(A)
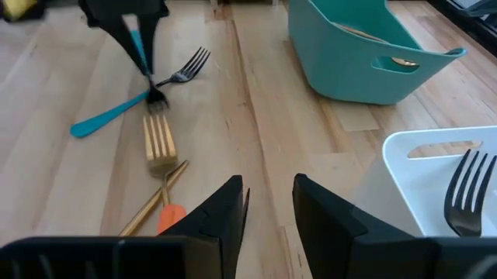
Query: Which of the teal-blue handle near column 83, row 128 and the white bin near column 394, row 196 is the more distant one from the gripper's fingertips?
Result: The teal-blue handle
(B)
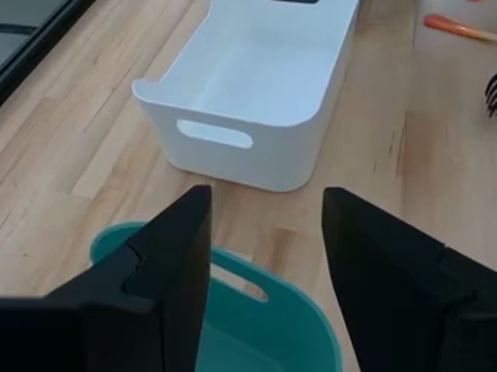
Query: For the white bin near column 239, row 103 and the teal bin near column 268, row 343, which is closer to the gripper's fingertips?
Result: The teal bin
